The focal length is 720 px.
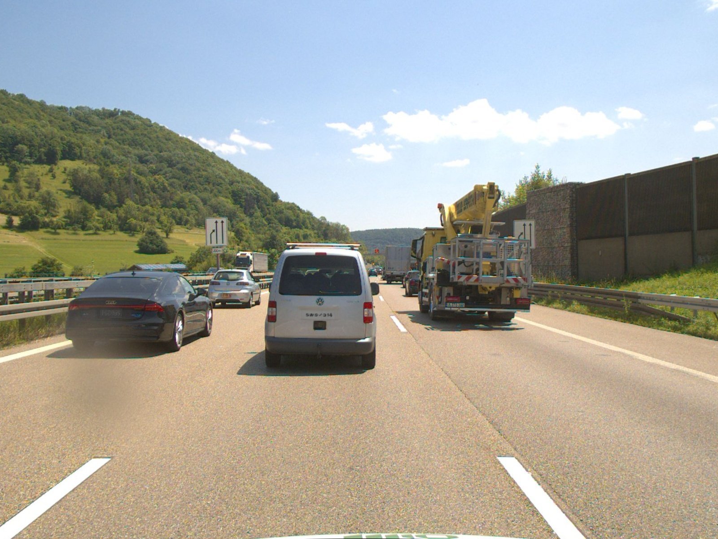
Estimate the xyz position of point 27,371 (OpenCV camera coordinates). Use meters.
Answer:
(-4.93, 1.44, 10.80)

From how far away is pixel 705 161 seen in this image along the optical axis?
29.0 metres

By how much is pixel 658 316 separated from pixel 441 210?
28.1 feet

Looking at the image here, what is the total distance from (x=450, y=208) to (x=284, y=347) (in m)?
15.9

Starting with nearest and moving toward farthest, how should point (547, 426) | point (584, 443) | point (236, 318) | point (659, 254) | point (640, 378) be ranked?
point (584, 443) → point (547, 426) → point (640, 378) → point (236, 318) → point (659, 254)

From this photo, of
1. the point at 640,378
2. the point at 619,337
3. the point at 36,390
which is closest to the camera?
the point at 36,390

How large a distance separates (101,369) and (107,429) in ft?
14.2

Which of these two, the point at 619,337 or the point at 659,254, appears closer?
the point at 619,337

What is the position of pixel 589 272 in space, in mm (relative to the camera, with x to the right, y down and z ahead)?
(12166, 175, 38141)

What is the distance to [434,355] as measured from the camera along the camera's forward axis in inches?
510

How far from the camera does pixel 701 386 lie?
9668mm

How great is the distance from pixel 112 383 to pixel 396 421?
4.30m

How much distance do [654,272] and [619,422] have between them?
26992mm

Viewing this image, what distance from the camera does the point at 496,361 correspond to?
40.0 ft

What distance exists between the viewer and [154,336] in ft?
39.9

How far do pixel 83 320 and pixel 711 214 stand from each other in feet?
82.6

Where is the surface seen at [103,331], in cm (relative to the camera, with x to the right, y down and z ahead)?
(-419, 97, 1192)

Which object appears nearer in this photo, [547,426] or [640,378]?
[547,426]

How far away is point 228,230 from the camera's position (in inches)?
1638

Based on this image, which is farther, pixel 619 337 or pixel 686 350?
pixel 619 337

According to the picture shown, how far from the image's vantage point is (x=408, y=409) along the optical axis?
8.07 metres

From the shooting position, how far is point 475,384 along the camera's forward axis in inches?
385

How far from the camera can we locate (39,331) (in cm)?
1652
